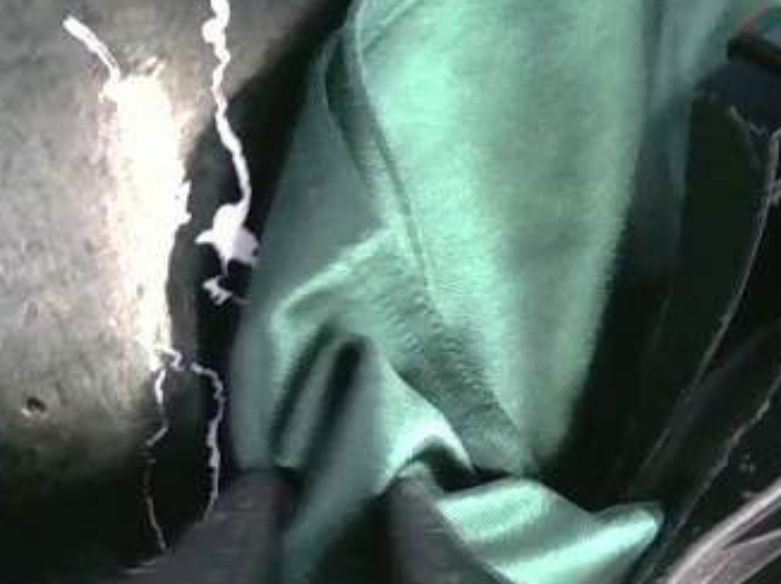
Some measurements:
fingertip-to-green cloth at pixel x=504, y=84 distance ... 81 mm
